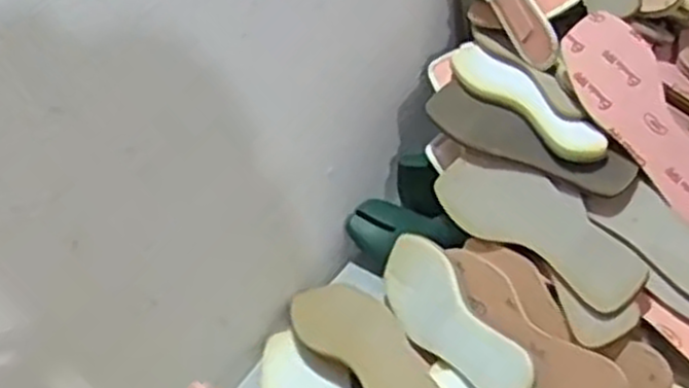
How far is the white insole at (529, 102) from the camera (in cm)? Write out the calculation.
Edges: (453, 51), (602, 158)
Real span ≈ 19.1 cm
Span in pixels = √((602 - 453)² + (158 - 51)²) = 183 px
Focal length ≈ 820 px
Depth = focal length · real span / span in pixels = 820 · 19.1 / 183 = 85.6 cm
